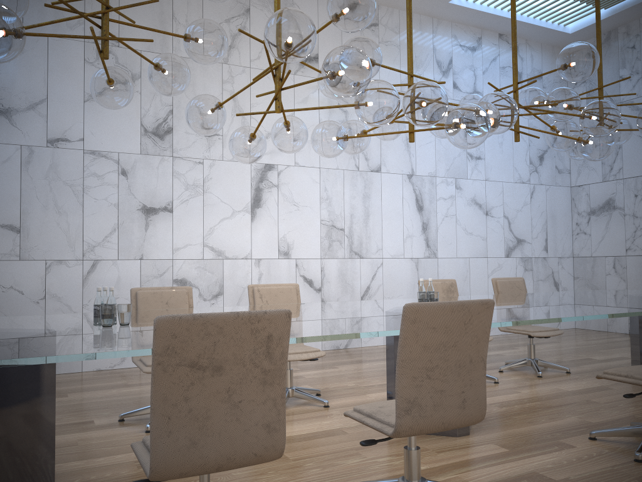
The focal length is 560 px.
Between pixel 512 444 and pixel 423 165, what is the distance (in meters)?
5.51

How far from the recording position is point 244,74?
723cm

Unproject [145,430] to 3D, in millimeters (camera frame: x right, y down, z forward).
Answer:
(-1234, 1335, 3914)

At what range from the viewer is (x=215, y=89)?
7.05 m

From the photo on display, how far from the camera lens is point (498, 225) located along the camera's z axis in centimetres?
910

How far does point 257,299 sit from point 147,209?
2459 mm

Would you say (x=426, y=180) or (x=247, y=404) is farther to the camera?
(x=426, y=180)

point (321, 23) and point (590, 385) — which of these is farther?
point (321, 23)

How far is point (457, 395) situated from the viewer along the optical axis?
2.44 metres

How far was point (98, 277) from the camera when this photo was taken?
6326 mm

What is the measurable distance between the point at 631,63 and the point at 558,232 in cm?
293

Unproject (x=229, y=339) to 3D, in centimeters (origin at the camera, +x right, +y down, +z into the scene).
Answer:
(-32, 35, 194)

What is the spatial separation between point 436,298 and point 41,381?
101 inches

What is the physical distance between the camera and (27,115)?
19.9 ft

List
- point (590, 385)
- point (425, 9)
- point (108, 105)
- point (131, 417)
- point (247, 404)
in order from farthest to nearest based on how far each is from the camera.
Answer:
1. point (425, 9)
2. point (590, 385)
3. point (131, 417)
4. point (108, 105)
5. point (247, 404)

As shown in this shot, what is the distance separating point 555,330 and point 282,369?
15.2 feet

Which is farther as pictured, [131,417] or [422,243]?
[422,243]

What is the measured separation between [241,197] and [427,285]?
274cm

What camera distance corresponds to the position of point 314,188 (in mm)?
7614

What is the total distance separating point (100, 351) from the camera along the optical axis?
2.13m

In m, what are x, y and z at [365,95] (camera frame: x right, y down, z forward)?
(0.27, -0.87, 3.34)

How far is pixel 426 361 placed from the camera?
2.37m

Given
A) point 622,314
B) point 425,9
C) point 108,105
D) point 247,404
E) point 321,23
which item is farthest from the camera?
point 425,9
